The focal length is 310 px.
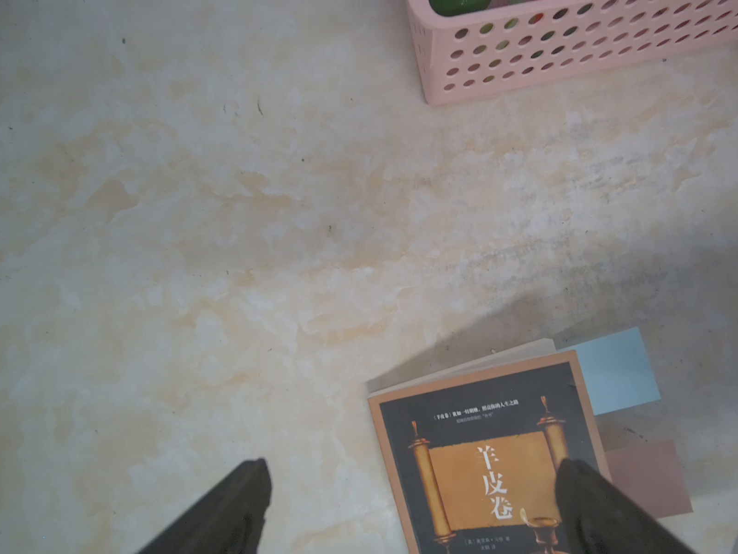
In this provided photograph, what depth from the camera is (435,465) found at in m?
0.199

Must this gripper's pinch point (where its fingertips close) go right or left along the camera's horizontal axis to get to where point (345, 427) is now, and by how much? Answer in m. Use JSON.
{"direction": "left", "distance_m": 0.026}

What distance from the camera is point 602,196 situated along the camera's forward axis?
22.8 cm

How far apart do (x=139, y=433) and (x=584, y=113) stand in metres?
0.416

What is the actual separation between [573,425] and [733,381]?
162mm

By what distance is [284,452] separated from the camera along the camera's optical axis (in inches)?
9.43

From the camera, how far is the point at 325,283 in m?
0.245

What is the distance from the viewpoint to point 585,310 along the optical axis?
0.224 meters

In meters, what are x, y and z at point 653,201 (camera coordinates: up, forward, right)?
(0.055, 0.224, 0.224)

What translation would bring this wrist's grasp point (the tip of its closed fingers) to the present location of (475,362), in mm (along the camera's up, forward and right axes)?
(-7, 129, 71)

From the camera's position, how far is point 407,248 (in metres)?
0.241

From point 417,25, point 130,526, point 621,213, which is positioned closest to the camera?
point 417,25

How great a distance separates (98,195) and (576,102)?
381 mm

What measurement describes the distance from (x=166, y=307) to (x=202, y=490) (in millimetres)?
132

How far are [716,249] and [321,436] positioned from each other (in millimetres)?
336

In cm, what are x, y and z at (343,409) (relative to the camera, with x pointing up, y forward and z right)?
(-9.6, 23.7, -1.8)

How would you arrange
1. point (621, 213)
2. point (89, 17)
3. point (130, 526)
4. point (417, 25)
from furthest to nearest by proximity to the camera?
point (89, 17), point (130, 526), point (621, 213), point (417, 25)

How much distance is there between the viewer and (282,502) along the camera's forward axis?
237 millimetres

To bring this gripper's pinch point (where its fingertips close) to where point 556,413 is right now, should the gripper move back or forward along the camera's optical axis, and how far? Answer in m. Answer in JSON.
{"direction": "forward", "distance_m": 0.083}

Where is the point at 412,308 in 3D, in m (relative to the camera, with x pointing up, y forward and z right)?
(-0.024, 0.237, 0.035)

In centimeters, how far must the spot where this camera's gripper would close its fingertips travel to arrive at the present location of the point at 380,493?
17.0

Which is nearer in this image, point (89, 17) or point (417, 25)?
point (417, 25)

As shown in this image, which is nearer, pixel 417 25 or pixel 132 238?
pixel 417 25

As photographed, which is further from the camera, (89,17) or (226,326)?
(89,17)

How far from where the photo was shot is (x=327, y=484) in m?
0.235

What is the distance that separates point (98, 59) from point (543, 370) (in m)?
0.393

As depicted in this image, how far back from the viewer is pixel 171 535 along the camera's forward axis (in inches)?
2.60
